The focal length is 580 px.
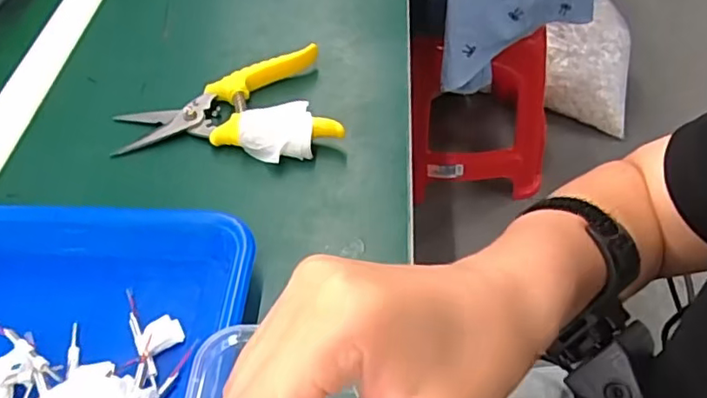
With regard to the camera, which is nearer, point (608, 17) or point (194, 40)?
point (194, 40)

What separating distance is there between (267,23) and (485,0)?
509 millimetres

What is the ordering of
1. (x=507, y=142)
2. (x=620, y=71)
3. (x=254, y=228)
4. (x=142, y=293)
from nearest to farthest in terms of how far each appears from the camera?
(x=142, y=293), (x=254, y=228), (x=620, y=71), (x=507, y=142)

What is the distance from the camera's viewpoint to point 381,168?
0.416 m

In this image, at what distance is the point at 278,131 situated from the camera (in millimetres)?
411

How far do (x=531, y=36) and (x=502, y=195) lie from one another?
0.364m

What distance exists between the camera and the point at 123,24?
534mm

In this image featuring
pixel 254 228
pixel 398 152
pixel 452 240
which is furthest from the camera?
pixel 452 240

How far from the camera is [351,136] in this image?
0.431 m

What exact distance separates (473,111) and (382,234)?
114.1cm

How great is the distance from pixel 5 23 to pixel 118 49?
214 millimetres

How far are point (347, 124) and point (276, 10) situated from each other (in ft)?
0.570

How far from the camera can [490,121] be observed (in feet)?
4.941

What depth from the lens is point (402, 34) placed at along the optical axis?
517 mm

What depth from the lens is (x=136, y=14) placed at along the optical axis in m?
0.545

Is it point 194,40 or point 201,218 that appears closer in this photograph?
point 201,218

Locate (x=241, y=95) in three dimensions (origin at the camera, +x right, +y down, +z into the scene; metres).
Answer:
(-0.087, -0.081, 0.453)

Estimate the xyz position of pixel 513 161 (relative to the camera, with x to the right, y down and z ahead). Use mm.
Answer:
(337, -80, 1223)

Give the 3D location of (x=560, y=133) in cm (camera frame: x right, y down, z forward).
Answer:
(50.2, -15.9, 140.7)

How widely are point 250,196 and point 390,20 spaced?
9.13 inches

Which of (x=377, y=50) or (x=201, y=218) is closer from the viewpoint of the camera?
(x=201, y=218)

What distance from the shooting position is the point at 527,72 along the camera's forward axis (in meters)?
1.098

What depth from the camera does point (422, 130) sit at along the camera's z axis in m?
1.204
